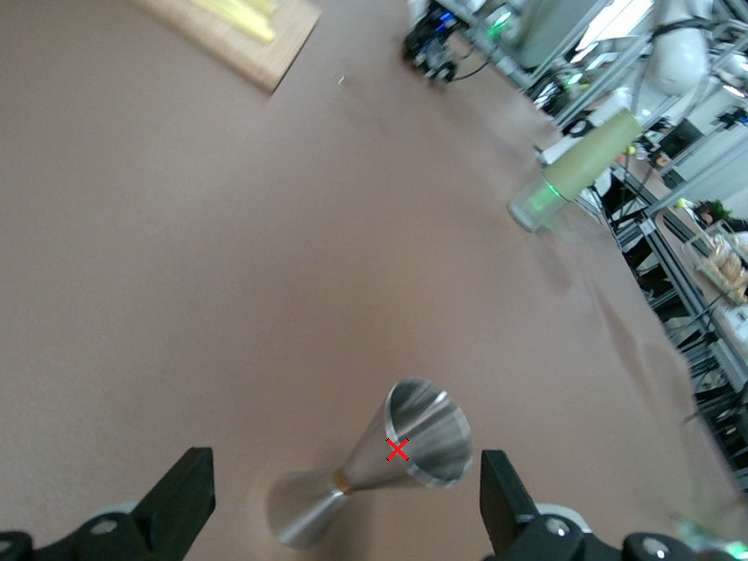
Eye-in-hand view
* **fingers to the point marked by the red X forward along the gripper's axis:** 1.2 in
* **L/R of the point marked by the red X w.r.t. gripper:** right
